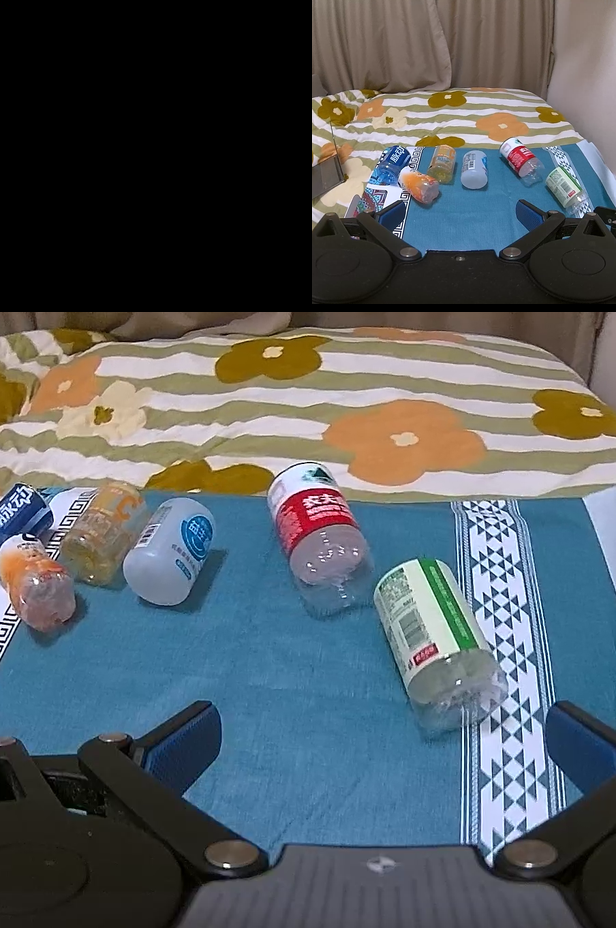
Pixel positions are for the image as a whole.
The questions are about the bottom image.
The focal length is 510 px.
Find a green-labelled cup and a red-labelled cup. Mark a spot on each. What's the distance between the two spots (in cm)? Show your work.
Green-labelled cup: at (436, 631), depth ≈ 31.0 cm
Red-labelled cup: at (321, 532), depth ≈ 36.8 cm
Gap in the image plane ≈ 10.2 cm
Depth gap = 36.8 - 31.0 = 5.8 cm
Distance = √(gap in the image plane² + depth gap²) = √(10.2² + 5.8²) = 11.7 cm
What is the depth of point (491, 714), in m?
0.337
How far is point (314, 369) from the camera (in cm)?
103.9
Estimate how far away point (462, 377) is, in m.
1.050
